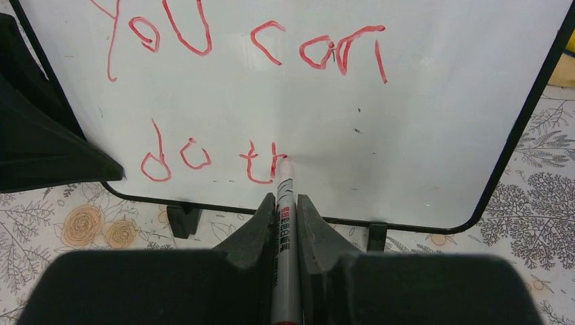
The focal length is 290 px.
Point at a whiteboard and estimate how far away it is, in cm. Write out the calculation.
Pixel: (386, 107)
Edge pixels: (74, 114), (519, 114)
Apparent span = 519 - 74 = 445 px
Real span ≈ 29.0 cm
Distance = focal length * real span / apparent span = 290 * 29.0 / 445 = 18.9 cm
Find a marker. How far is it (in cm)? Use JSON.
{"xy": [286, 308], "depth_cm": 7.7}
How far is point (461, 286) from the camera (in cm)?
3.1
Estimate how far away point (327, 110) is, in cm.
18.1
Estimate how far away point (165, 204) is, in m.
0.273
